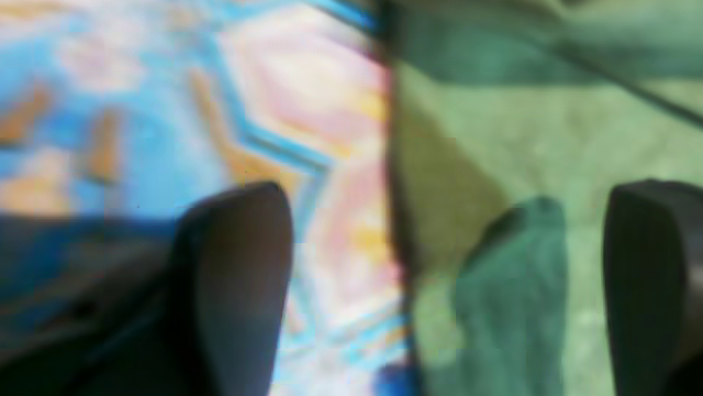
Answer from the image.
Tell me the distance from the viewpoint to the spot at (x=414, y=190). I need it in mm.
approx. 130 mm

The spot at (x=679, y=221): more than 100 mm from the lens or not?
no

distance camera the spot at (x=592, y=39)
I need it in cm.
approx. 11.8 cm

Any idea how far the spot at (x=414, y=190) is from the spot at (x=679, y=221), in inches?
approx. 2.5 in

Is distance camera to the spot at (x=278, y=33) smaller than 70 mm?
no

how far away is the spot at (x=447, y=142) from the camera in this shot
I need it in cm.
approx. 13.2 cm

